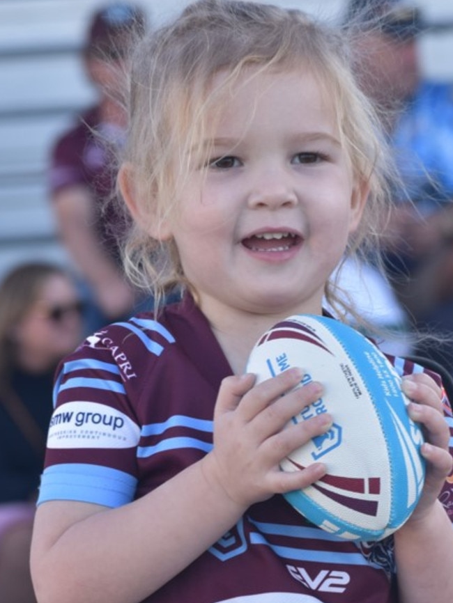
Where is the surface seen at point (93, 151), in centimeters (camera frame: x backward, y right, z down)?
(-471, -48, -54)

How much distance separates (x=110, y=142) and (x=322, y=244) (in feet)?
2.04

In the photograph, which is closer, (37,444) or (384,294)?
(384,294)

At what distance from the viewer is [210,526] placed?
173 cm

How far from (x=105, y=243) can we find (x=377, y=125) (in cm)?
200

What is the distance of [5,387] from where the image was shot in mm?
4895

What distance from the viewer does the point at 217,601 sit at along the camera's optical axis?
5.85 feet

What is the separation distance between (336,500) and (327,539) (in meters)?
0.15

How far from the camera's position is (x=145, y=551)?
1.74 m

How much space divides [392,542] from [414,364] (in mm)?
299

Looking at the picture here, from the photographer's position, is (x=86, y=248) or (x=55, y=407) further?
(x=86, y=248)

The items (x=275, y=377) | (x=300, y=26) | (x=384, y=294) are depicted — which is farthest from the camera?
(x=384, y=294)

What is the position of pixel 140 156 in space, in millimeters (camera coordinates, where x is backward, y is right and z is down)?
(-2060, -135, -229)

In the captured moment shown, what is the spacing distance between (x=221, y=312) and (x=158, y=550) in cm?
42

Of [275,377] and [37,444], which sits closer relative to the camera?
[275,377]

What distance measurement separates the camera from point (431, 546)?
1828 millimetres

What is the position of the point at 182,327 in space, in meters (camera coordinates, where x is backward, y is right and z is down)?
(-2.00, -0.07, 0.04)

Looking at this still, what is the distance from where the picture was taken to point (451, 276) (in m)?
4.95

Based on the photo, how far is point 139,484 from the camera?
6.12 ft

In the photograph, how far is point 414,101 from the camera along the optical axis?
4810 millimetres

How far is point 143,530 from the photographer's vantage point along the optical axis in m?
1.75

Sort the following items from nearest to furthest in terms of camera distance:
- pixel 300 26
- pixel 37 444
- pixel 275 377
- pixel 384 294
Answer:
pixel 275 377
pixel 300 26
pixel 384 294
pixel 37 444

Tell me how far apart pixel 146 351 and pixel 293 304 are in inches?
9.2
